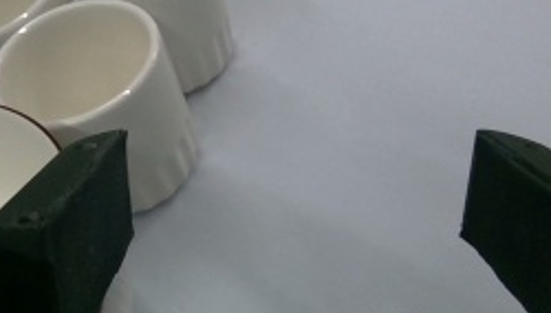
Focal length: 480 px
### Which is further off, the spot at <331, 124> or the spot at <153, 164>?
That's the spot at <331, 124>.

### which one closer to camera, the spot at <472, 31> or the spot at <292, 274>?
The spot at <292, 274>, I think.

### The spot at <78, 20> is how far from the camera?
Close to 18.4 centimeters.

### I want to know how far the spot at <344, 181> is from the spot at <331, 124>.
They're about 3.1 centimeters apart.

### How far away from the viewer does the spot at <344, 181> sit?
Close to 20.7 centimeters.

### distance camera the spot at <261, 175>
I'd say 21.2 centimeters.

